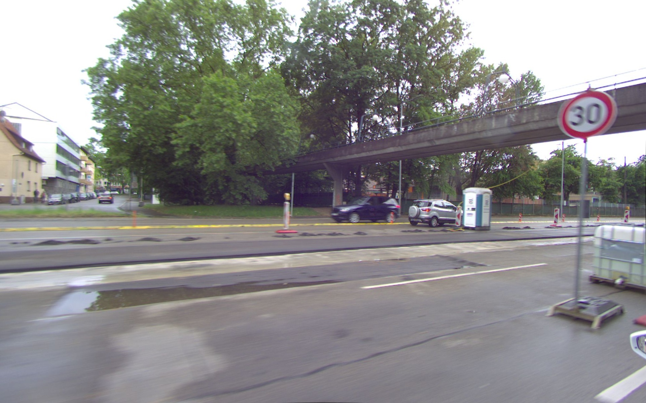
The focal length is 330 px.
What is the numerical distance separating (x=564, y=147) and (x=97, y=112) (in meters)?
57.8

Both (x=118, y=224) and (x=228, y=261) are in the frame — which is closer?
(x=228, y=261)

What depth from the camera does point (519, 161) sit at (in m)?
41.2

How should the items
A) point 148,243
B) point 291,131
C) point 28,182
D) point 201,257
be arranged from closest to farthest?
point 201,257
point 148,243
point 291,131
point 28,182

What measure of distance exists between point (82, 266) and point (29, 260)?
43.9 inches

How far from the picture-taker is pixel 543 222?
2491cm

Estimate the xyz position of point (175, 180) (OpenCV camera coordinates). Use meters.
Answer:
(-17.06, -2.58, 37.72)

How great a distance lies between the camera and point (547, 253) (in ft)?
33.2

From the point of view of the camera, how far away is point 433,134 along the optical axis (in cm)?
1978

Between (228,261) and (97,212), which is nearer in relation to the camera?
(228,261)

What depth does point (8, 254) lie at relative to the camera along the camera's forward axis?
7382 mm

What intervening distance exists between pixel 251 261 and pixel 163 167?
31.9 m

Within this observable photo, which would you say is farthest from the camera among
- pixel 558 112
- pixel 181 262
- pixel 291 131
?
pixel 291 131

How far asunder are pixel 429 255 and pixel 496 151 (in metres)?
35.0

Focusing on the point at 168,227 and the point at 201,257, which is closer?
the point at 201,257

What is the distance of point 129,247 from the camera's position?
8.87 m

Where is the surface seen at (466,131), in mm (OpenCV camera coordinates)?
(7668, -3807, 17993)

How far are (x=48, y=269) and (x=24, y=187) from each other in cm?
5453

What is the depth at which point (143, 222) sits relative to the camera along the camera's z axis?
15.6 meters

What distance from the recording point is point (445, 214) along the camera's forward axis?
2005 cm

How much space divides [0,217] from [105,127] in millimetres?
14566

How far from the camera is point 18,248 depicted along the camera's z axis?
316 inches

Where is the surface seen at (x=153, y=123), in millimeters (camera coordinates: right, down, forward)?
(-15872, -7102, 30540)
